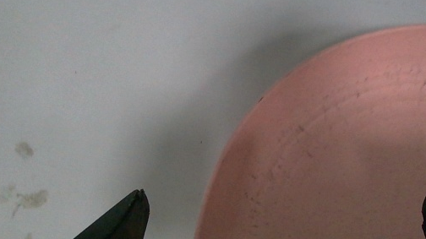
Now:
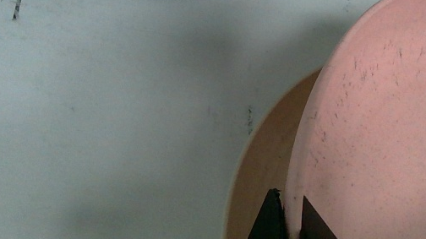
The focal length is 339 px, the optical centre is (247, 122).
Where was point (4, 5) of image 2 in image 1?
out of view
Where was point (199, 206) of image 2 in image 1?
out of view
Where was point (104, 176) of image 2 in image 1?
out of view
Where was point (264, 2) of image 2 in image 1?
out of view
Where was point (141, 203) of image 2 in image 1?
out of view
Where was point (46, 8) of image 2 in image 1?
out of view
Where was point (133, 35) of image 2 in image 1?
out of view
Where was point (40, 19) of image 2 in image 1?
out of view
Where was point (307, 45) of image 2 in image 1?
out of view
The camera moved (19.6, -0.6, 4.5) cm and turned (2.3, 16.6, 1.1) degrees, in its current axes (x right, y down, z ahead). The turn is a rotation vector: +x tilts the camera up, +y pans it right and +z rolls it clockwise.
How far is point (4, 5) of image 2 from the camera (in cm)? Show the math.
Match in image 1: out of view, so can't triangulate
Estimated depth ≈ 19.4 cm
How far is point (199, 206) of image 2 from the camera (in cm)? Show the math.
Match in image 1: out of view, so can't triangulate
Estimated depth ≈ 17.2 cm
